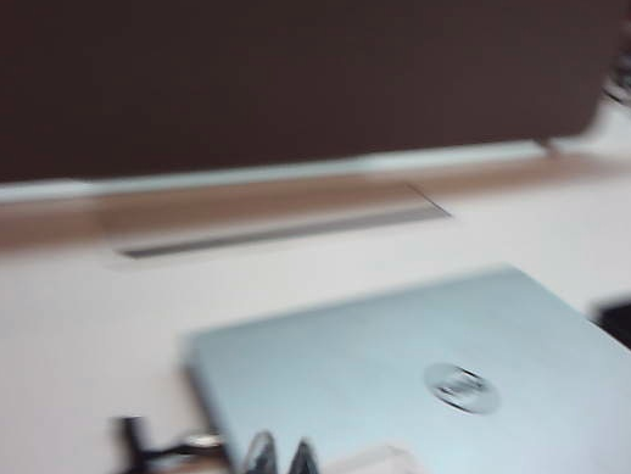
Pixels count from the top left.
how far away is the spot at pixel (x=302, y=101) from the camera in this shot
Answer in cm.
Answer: approximately 65.1 cm
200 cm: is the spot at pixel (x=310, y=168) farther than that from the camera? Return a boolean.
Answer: false
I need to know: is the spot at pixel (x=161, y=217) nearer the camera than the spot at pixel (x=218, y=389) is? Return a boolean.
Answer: false
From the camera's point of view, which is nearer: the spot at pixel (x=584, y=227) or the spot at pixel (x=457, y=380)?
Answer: the spot at pixel (x=457, y=380)
